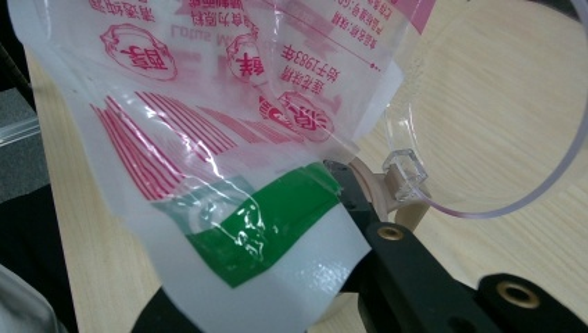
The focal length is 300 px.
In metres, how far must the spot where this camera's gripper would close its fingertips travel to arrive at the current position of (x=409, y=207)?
0.065

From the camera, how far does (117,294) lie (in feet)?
0.674

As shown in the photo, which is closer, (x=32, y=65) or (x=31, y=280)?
(x=31, y=280)

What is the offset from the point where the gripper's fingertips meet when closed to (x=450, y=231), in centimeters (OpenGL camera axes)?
(10.9, -3.9, -11.2)

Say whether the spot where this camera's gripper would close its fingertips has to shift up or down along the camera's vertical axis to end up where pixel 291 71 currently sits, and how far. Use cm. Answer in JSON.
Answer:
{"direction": "up", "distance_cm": 4.4}

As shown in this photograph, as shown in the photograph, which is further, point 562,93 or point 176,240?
point 562,93

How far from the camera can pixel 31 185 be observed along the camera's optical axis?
1.026m

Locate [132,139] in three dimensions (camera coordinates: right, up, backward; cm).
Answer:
(-3.7, 0.6, -6.9)

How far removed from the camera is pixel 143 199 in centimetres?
6.7

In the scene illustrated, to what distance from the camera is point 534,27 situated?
0.365 metres

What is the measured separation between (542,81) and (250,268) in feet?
1.263

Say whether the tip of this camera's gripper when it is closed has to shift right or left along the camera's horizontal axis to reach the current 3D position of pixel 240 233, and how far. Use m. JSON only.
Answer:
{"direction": "left", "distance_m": 0.020}

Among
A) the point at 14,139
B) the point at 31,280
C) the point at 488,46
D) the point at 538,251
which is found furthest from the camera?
the point at 14,139

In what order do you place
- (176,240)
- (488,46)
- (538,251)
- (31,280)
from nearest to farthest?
(176,240) < (538,251) < (31,280) < (488,46)

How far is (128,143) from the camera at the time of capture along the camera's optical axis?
68mm

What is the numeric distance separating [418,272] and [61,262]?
363 mm

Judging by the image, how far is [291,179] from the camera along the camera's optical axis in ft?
0.247

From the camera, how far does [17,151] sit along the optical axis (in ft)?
3.620

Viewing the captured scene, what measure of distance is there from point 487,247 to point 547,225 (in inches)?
2.08

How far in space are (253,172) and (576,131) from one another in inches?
13.30

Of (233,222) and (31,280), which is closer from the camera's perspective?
(233,222)

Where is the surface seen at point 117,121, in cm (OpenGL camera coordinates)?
(-4.0, 1.1, -6.9)

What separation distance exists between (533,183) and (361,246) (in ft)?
0.824

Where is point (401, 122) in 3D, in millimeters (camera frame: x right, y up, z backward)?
(46, 19, -126)

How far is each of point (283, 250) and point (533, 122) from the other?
0.320 m

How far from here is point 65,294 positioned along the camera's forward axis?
0.292 metres

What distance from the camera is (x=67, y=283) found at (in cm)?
29.5
